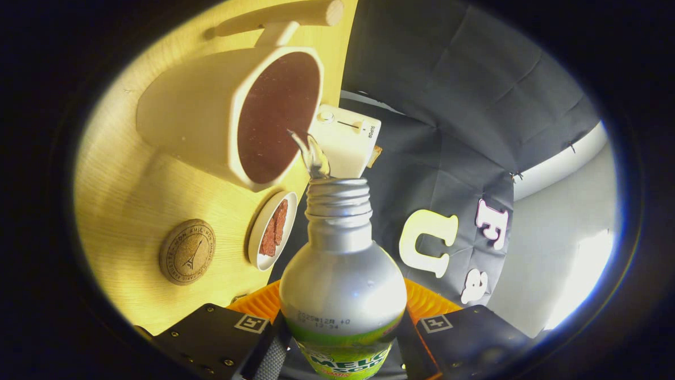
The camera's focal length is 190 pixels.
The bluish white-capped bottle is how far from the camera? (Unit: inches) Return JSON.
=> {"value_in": null}
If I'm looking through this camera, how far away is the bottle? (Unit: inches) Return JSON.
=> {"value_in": 2.8}
